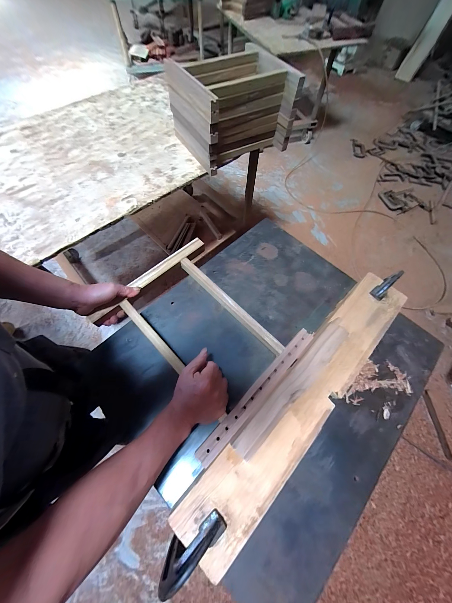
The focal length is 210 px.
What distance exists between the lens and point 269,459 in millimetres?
349

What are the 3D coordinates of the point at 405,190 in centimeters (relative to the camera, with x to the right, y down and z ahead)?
(178.7, -110.2, 206.6)

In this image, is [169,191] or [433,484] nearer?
[169,191]

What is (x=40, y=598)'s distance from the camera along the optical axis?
0.188 metres

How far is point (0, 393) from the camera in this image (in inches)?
9.49

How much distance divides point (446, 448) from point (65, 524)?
1640 mm

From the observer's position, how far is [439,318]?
56.55 inches

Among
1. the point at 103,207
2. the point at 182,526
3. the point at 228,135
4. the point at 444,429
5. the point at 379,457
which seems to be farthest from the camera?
the point at 444,429

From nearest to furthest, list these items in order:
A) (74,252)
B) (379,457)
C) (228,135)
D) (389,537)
(379,457) → (228,135) → (389,537) → (74,252)

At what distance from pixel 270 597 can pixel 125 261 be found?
1.622 meters

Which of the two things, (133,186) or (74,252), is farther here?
(74,252)

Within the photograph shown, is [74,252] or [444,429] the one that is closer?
[444,429]

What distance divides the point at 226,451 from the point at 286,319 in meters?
0.301

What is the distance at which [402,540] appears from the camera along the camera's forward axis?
3.088ft

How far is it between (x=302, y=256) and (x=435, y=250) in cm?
194.3

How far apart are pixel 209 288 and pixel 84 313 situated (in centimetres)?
27.7

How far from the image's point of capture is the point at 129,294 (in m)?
0.467

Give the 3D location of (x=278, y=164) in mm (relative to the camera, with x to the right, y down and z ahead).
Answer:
(545, -1428, 2168)

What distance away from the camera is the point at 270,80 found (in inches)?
29.94

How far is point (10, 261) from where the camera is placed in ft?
1.170

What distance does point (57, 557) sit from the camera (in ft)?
0.673

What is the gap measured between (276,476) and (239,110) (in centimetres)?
108.2

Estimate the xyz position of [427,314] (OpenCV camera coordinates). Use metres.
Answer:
(1.412, 0.089, 1.458)
